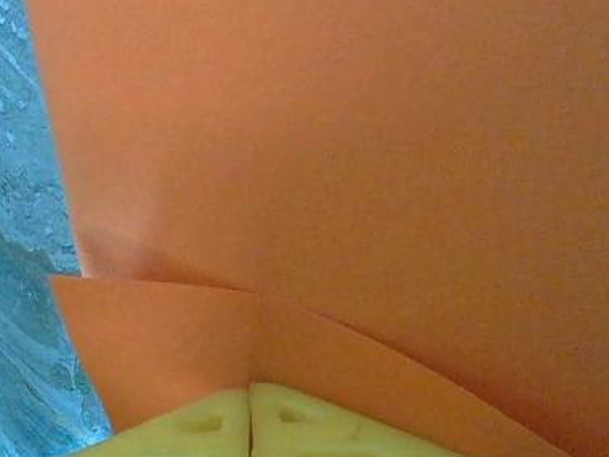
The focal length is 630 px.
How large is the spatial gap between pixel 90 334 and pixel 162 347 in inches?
0.85

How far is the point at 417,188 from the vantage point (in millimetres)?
68

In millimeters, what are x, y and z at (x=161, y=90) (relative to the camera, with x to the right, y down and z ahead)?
(-20, -20, 86)

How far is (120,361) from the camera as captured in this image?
116mm

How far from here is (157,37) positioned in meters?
0.083

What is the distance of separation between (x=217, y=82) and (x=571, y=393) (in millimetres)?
53

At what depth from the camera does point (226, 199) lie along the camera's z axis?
86 mm

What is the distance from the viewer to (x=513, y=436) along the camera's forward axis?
7.0cm

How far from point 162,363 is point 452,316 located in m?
0.057

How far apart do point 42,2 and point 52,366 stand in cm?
8.0

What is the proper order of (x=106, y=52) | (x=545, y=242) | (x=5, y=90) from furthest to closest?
(x=5, y=90), (x=106, y=52), (x=545, y=242)

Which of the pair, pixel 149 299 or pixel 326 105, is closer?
pixel 326 105

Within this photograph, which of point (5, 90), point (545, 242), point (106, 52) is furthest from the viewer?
point (5, 90)

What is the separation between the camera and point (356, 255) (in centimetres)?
7.6

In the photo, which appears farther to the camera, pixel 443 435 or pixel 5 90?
pixel 5 90

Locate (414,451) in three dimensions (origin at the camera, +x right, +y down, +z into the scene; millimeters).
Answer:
(12, 25, 73)

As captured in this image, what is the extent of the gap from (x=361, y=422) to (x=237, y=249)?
28 millimetres

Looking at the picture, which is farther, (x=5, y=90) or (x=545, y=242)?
(x=5, y=90)

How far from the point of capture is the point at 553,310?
0.064 metres

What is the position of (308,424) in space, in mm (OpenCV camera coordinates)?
(0, 24, 80)

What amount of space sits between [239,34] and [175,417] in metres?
0.048

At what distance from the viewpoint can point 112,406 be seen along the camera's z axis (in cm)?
12.3

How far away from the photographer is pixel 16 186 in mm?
119
